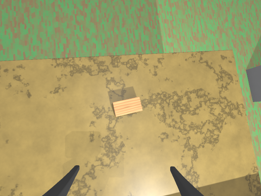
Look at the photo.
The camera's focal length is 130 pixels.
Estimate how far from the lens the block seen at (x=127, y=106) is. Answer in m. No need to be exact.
0.39 m.
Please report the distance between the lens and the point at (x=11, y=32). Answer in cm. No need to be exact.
It's about 111 cm away.
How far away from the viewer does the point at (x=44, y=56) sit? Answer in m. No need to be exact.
It's roughly 1.13 m from the lens.
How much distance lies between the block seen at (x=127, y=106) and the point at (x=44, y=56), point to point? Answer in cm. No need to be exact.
Around 113 cm.
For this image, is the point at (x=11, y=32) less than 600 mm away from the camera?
No
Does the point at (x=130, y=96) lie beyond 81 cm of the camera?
No
